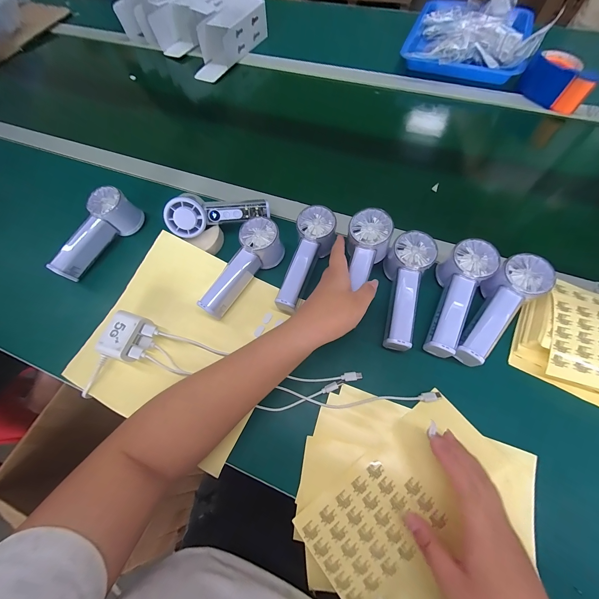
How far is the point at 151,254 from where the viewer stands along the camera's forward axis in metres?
0.39

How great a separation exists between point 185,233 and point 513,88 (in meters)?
0.75

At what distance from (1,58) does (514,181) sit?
171.8 centimetres

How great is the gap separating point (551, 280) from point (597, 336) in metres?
0.08

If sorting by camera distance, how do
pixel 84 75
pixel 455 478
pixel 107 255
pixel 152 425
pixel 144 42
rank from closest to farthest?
pixel 455 478, pixel 152 425, pixel 107 255, pixel 144 42, pixel 84 75

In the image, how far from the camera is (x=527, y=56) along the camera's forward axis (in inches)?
21.99

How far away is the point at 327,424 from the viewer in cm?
30.9

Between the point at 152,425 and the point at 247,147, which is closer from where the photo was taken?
the point at 152,425

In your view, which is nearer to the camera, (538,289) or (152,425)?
(152,425)

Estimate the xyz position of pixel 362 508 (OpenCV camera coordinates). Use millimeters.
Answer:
(65, 216, 272)

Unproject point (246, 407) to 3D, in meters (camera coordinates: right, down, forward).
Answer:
(-0.058, 0.117, 0.287)

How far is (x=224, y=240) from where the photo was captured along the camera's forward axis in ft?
1.42

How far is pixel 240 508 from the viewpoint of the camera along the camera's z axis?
40.8cm

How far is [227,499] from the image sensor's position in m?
0.41

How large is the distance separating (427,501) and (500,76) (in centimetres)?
80.9

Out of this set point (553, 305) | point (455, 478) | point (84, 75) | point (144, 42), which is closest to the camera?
point (455, 478)

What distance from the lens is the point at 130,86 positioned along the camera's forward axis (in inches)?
48.51

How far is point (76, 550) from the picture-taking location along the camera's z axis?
177 mm

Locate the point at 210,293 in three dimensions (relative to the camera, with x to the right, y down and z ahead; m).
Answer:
(-0.118, -0.008, 0.349)

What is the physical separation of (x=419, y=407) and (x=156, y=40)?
1.02 meters

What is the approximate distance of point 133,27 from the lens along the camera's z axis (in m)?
0.71

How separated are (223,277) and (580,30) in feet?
3.94
